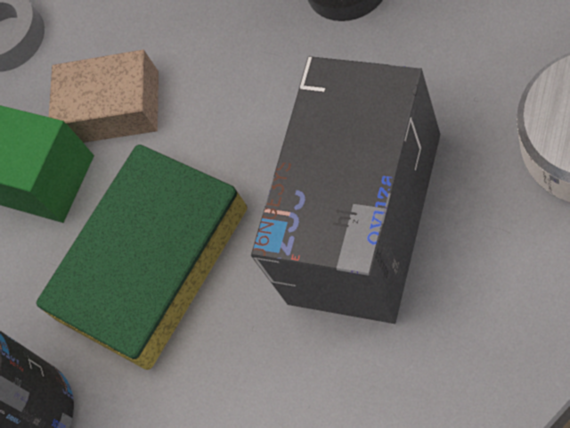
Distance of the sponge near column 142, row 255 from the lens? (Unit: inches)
26.3 inches
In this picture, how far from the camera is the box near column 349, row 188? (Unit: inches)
23.5 inches
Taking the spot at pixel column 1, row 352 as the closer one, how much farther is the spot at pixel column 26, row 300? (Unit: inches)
4.7 inches
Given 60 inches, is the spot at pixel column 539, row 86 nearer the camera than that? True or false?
True
